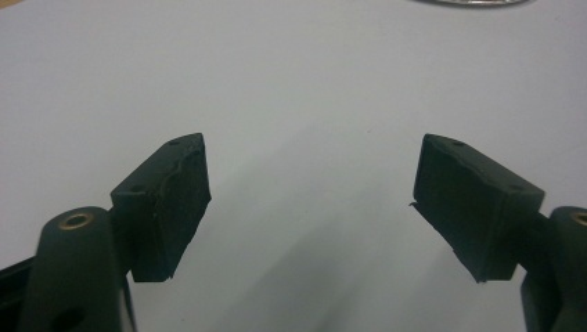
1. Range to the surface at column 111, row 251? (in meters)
0.061
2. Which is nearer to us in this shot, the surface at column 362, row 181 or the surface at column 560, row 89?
surface at column 362, row 181
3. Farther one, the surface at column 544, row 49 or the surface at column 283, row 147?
surface at column 544, row 49
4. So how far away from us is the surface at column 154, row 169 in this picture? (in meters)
0.081
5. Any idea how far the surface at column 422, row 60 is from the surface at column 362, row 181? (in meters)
0.114
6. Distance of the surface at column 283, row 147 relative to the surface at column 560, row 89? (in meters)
0.176
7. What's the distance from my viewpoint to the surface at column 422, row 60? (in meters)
0.209
